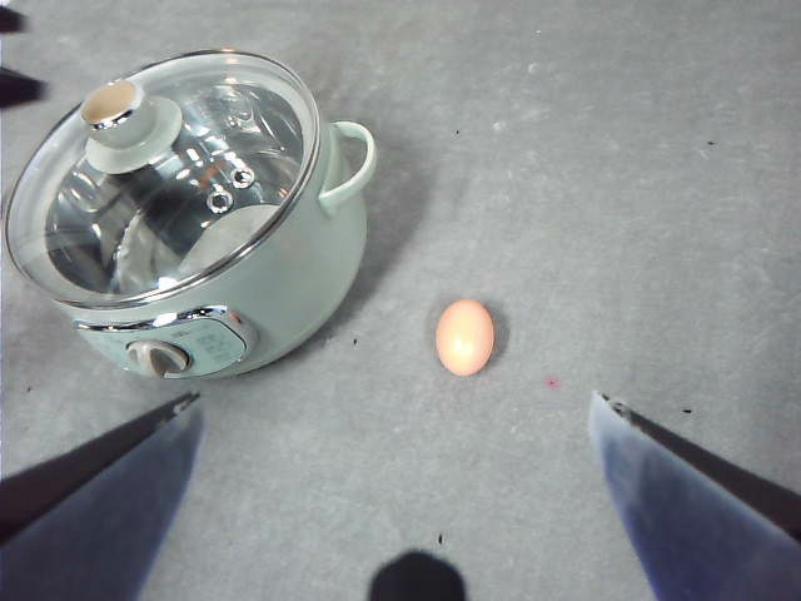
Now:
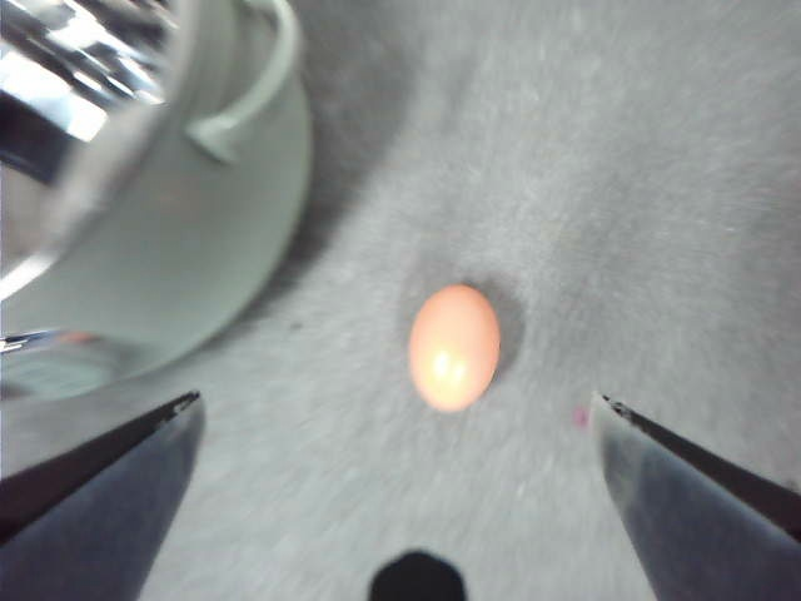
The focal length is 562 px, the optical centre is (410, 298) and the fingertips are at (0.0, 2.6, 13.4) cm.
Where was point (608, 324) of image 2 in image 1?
[563, 326]
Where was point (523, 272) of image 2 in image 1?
[506, 298]
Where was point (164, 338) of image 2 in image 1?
[280, 331]
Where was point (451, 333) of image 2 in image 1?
[463, 325]
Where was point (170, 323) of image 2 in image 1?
[286, 320]
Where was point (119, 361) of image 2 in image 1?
[255, 341]
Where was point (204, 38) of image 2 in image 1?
[326, 147]
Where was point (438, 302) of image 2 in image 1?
[453, 309]
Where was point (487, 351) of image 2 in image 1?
[486, 337]
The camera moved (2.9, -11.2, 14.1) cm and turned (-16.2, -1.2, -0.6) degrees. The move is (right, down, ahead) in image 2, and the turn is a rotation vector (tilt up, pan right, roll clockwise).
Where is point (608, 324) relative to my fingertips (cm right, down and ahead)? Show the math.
In image 1: (563, 326)
Lens distortion: small
Without the rotation = (563, 326) rotated by (16.2, 1.2, 0.6) degrees = (581, 166)
Disparity in y = 166 − 324 = -158 px
Pixels from centre = 166 − 298 = -132 px
Depth = (focal length × move down − pixels from centre × move ahead) ÷ disparity = (562 × (-11.2) − (-132) × 14.1) ÷ (-158) = (-6294.4 − (-1861.2)) ÷ (-158) = -4433.2 ÷ (-158) = 28.1 cm
Right of the camera = (x − centre x) × depth ÷ focal length = (608 − 410) × 28.1 ÷ 562 = 9.9 cm
Down from the camera = (y − centre y) × depth ÷ focal length = (324 − 298) × 28.1 ÷ 562 = 1.3 cm
Offset = (right, down, depth) − fingertips = (9.9, 1.3, 28.1) − (0.0, 2.6, 13.4) = (9.9, -1.3, 14.7) cm
Would the fingertips close on that exact spot? no
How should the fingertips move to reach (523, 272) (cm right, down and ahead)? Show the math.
In image 1: (506, 298)
Lens distortion: small
Without the rotation = (506, 298) rotated by (16.2, 1.2, 0.6) degrees = (523, 136)
Disparity in y = 136 − 272 = -136 px
Pixels from centre = 136 − 298 = -162 px
Depth = (focal length × move down − pixels from centre × move ahead) ÷ disparity = (562 × (-11.2) − (-162) × 14.1) ÷ (-136) = (-6294.4 − (-2284.2)) ÷ (-136) = -4010.2 ÷ (-136) = 29.5 cm
Right of the camera = (x − centre x) × depth ÷ focal length = (523 − 410) × 29.5 ÷ 562 = 5.9 cm
Down from the camera = (y − centre y) × depth ÷ focal length = (272 − 298) × 29.5 ÷ 562 = -1.4 cm
Offset = (right, down, depth) − fingertips = (5.9, -1.4, 29.5) − (0.0, 2.6, 13.4) = (5.9, -4.0, 16.1) cm
Would the fingertips close on that exact spot? no
